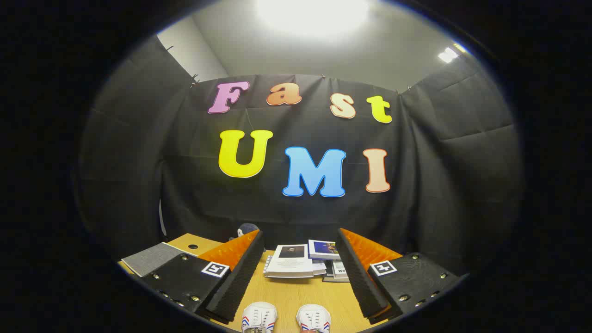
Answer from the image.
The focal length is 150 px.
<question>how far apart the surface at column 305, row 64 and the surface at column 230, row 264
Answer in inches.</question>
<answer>Estimated: 84.0 in.</answer>
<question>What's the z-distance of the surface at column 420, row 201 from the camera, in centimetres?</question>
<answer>The camera is 69.2 cm from the surface at column 420, row 201.</answer>
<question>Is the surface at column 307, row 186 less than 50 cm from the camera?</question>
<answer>No</answer>
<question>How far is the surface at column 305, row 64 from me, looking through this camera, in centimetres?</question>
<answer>The camera is 145.1 cm from the surface at column 305, row 64.</answer>
